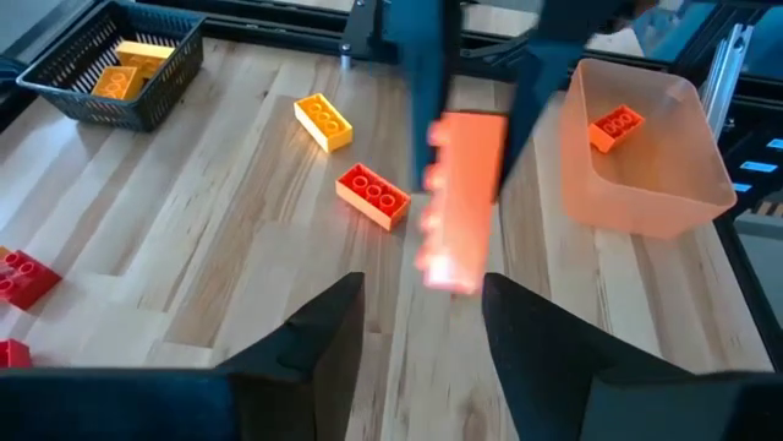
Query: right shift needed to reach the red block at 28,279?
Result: Nope.
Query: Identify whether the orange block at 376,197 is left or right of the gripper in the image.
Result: Left.
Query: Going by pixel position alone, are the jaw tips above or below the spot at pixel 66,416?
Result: Above.
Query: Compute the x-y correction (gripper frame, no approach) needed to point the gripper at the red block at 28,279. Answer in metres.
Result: Left 0.285 metres / down 0.084 metres.
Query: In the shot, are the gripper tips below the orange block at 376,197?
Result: Yep.
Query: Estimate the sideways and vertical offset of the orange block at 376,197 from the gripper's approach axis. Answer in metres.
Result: Left 0.028 metres / down 0.047 metres.
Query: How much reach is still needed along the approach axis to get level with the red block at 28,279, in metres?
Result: 0.165 metres.
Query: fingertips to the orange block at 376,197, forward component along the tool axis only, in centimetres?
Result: 25.6 centimetres.
